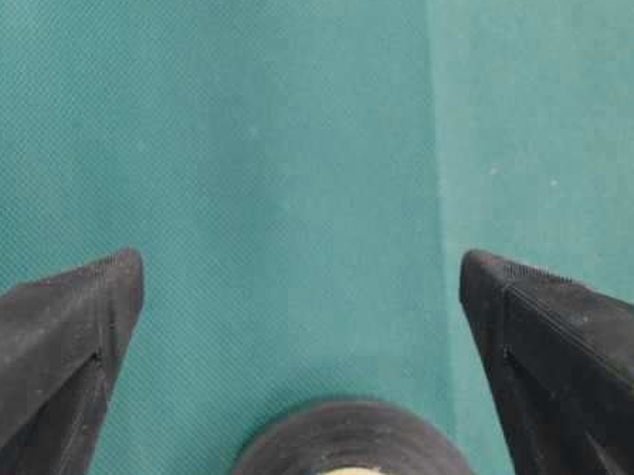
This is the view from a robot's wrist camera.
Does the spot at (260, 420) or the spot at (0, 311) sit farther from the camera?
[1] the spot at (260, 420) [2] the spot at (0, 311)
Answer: [1]
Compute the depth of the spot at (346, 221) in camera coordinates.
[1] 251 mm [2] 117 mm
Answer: [1]
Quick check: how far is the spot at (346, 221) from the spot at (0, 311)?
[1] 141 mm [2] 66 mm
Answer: [1]
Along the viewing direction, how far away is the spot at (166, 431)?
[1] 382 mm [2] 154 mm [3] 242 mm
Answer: [3]
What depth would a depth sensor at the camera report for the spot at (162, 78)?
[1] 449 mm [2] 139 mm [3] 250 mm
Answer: [3]
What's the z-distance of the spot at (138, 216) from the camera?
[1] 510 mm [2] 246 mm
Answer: [2]
